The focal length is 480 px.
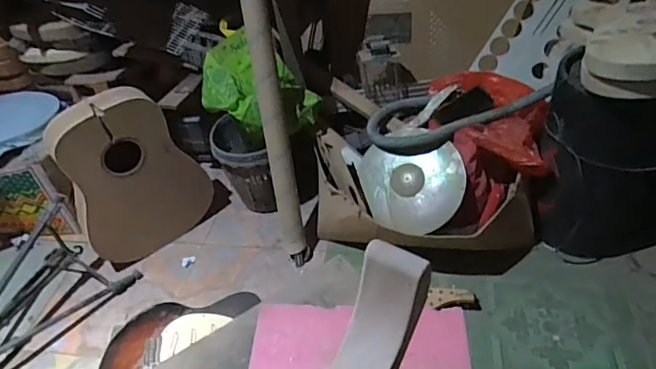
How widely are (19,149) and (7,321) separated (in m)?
0.485

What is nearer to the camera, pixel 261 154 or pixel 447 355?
pixel 447 355

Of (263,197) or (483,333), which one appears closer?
(483,333)

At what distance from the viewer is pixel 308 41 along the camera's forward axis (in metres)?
1.593

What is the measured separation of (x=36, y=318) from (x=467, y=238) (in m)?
1.203

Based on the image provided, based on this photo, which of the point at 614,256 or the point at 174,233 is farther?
the point at 174,233

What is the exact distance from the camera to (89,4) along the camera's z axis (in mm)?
1449

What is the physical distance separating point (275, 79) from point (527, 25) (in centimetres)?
78.5

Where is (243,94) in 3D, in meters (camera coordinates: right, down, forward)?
(-0.229, -0.244, 1.310)

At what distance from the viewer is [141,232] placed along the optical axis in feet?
4.699

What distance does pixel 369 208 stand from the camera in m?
1.297

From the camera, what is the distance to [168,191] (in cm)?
143.2

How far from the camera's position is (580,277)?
4.175 feet

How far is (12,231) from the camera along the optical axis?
5.111ft

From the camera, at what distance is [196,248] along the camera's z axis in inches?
58.76

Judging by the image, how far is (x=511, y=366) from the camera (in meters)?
1.114

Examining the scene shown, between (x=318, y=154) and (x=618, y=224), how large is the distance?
80.2 centimetres

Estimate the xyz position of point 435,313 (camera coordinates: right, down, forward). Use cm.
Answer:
(16.6, 19.9, 74.6)

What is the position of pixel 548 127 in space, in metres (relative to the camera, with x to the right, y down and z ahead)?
(0.541, -0.140, 1.185)

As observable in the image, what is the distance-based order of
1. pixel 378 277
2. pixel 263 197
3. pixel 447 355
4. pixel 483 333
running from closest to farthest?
pixel 378 277, pixel 447 355, pixel 483 333, pixel 263 197

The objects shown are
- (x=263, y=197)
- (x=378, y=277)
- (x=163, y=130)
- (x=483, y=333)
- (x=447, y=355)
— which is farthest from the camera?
(x=263, y=197)

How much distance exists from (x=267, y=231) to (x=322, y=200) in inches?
9.05

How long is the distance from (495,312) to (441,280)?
0.501 feet
